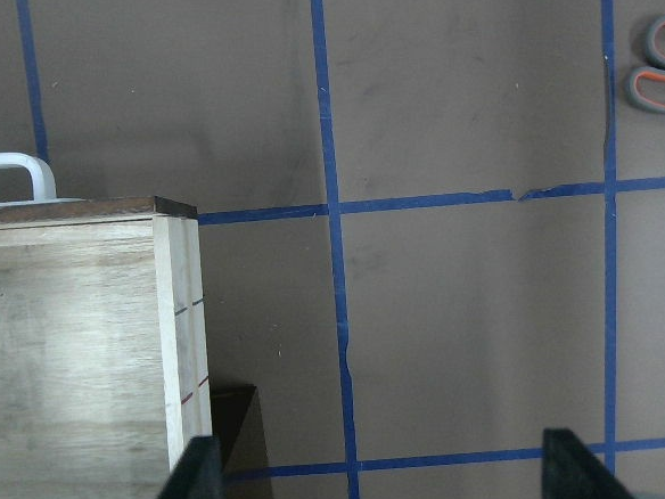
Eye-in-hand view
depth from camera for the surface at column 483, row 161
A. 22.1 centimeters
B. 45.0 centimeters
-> B
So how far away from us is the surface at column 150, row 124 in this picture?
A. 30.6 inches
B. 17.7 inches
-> B
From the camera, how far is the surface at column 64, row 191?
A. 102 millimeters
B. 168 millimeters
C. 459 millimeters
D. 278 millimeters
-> C
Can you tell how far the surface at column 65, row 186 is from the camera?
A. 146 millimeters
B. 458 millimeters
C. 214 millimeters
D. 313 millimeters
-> B
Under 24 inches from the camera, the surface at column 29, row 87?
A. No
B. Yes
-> B
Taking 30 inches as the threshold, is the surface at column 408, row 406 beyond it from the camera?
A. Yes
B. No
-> B
